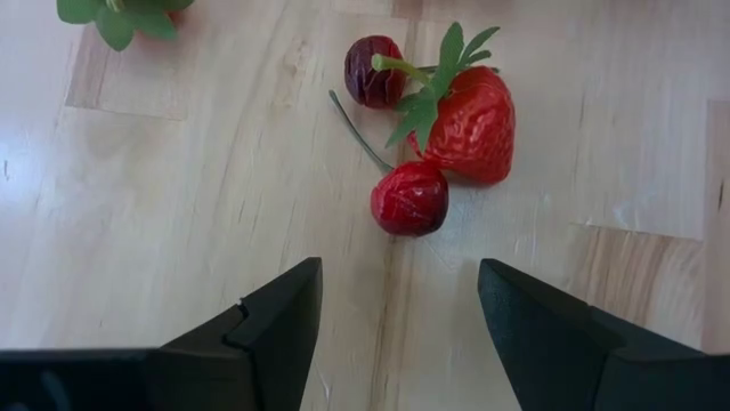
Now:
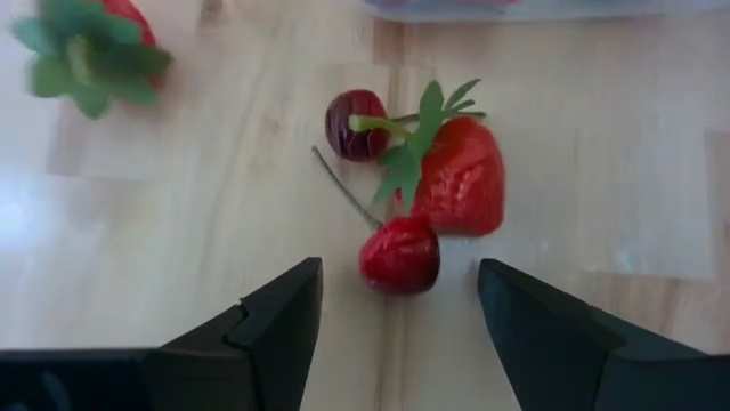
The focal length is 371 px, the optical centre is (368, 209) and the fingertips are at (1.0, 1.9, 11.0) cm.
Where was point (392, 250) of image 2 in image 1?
[403, 190]
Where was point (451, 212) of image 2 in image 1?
[463, 155]
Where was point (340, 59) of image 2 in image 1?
[360, 10]
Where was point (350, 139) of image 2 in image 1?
[369, 81]
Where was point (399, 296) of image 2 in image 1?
[407, 236]
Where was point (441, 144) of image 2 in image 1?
[457, 90]
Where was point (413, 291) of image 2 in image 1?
[420, 231]
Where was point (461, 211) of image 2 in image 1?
[473, 154]
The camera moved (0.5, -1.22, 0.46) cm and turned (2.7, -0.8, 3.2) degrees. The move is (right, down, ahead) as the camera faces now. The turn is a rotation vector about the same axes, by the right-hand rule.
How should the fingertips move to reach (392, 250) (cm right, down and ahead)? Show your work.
Match in image 1: (403, 190)
Lens distortion: small
Without the rotation = (403, 190) rotated by (-2.7, 0.8, -3.2) degrees = (408, 205)
Parallax in y = 205 - 250 = -45 px
Pixels from centre = 205 - 209 = -4 px
Depth = (focal length * move down - pixels from centre * move ahead) / parallax = (371 * (-1.22) - (-4) * 0.46) / (-45) = (-452.62 - (-1.84)) / (-45) = -450.78 / (-45) = 10.0 cm
Right of the camera = (x - centre x) * depth / focal length = (392 - 368) * 10.0 / 371 = 0.6 cm
Down from the camera = (y - centre y) * depth / focal length = (250 - 209) * 10.0 / 371 = 1.1 cm
Offset = (right, down, depth) - fingertips = (0.6, 1.1, 10.0) - (1.0, 1.9, 11.0) = (-0.4, -0.8, -1.0) cm
Between the fingers? maybe
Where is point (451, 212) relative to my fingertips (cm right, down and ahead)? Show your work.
Match in image 1: (463, 155)
Lens distortion: small
Without the rotation = (463, 155) rotated by (-2.7, 0.8, -3.2) degrees = (465, 167)
Parallax in y = 167 - 212 = -45 px
Pixels from centre = 167 - 209 = -42 px
Depth = (focal length * move down - pixels from centre * move ahead) / parallax = (371 * (-1.22) - (-42) * 0.46) / (-45) = (-452.62 - (-19.32)) / (-45) = -433.3 / (-45) = 9.6 cm
Right of the camera = (x - centre x) * depth / focal length = (451 - 368) * 9.6 / 371 = 2.1 cm
Down from the camera = (y - centre y) * depth / focal length = (212 - 209) * 9.6 / 371 = 0.1 cm
Offset = (right, down, depth) - fingertips = (2.1, 0.1, 9.6) - (1.0, 1.9, 11.0) = (1.1, -1.8, -1.4) cm
Between the fingers? no
